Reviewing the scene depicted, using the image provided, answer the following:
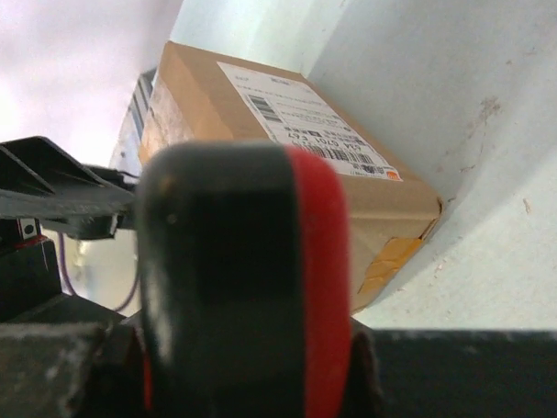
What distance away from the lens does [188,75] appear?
0.233 m

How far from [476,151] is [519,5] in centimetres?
7.7

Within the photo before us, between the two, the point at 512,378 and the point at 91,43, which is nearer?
the point at 512,378

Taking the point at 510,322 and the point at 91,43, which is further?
the point at 91,43

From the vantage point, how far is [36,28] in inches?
22.88

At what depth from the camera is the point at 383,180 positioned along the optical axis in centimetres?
21.9

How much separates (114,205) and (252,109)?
0.098 metres

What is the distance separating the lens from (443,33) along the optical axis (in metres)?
0.246

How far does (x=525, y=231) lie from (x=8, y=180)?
25.7 cm

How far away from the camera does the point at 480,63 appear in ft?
0.746

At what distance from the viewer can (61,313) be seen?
225mm

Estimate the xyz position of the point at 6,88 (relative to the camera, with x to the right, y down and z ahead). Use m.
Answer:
(-0.460, -0.204, 0.623)

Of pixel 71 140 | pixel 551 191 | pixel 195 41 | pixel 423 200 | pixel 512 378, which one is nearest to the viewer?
pixel 512 378

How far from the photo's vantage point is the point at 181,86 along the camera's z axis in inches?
9.27

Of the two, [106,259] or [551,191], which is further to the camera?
[106,259]

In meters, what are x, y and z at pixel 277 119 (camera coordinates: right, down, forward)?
(-0.001, -0.052, 0.230)

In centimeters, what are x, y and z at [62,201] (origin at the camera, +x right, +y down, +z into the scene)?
(-10.0, -0.3, 17.4)

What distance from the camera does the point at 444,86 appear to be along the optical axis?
0.796 ft

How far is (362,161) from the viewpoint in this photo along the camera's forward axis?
0.749 feet

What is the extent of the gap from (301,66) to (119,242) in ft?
1.691

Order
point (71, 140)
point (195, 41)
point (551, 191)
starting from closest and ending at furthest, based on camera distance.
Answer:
point (551, 191)
point (195, 41)
point (71, 140)

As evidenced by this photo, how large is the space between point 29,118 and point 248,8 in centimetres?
48.7
